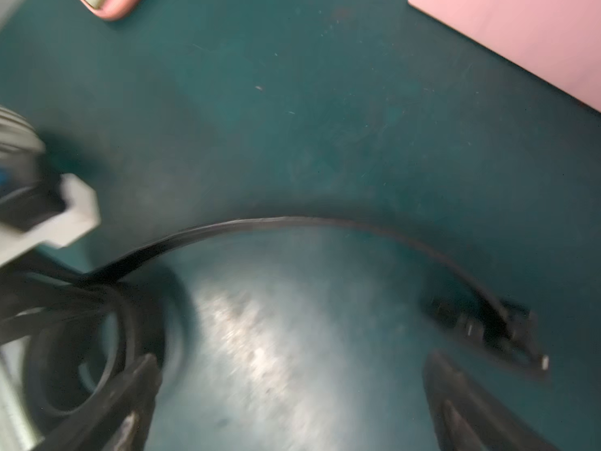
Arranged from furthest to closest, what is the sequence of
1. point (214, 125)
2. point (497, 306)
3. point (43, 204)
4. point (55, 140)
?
1. point (55, 140)
2. point (214, 125)
3. point (497, 306)
4. point (43, 204)

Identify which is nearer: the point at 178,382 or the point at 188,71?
the point at 178,382

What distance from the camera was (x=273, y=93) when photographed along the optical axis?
0.259m

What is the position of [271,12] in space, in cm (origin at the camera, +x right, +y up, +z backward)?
(-3.1, 20.4, -27.3)

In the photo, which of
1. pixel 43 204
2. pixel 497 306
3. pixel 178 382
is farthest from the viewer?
pixel 178 382

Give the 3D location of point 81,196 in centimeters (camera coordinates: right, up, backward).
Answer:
(-13.0, 1.6, -15.1)

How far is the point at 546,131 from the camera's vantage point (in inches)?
8.40

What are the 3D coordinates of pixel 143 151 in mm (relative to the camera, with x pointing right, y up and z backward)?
(-167, 73, -276)

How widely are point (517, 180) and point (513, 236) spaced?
39 millimetres

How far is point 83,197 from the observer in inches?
5.98

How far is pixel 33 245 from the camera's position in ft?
0.471

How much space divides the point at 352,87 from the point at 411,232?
13.0cm

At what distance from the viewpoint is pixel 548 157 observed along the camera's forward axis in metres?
0.210

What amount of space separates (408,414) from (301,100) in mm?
250

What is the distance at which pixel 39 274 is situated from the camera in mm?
175

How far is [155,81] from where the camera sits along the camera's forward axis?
287 mm

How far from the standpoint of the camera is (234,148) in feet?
0.842

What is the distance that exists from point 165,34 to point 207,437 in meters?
0.380

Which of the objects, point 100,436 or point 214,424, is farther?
point 214,424

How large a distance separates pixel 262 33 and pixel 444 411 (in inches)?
12.23

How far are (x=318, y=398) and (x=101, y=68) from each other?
0.403 metres

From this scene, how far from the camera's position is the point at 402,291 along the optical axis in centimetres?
21.3

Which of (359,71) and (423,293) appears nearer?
(423,293)
